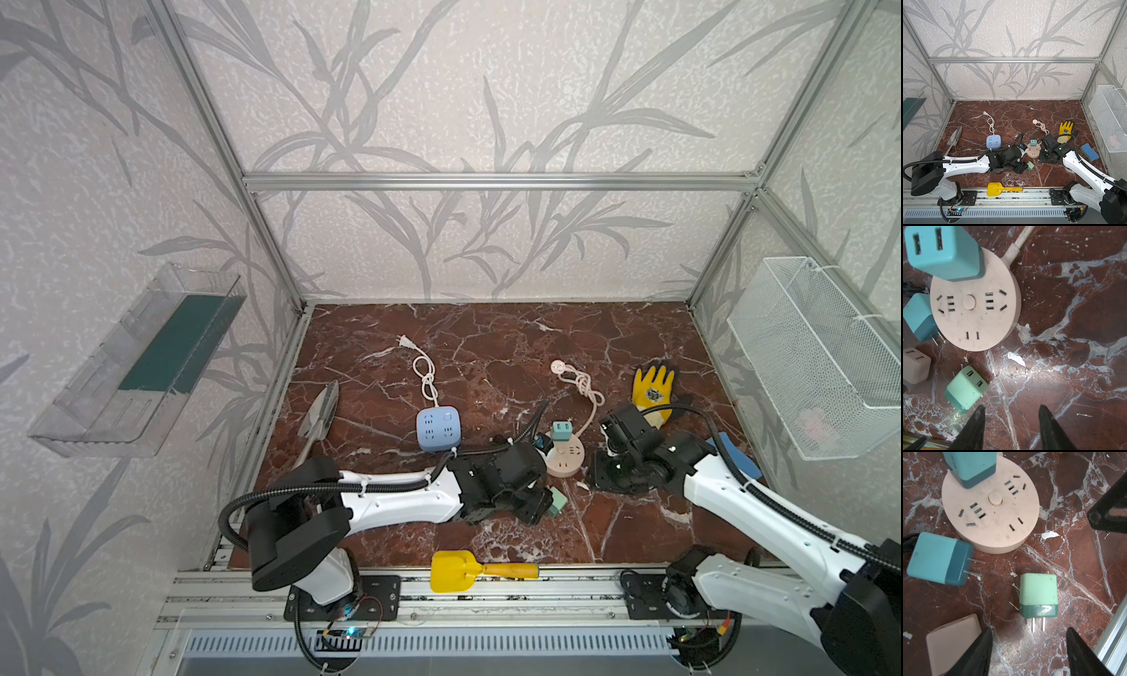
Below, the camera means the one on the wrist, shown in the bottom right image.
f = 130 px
**Question:** The green plug at [1038, 595] sits on which side of the fingers, left or right? Reply in plain English.
**Answer:** Relative to the gripper, the green plug at [1038, 595] is on the right.

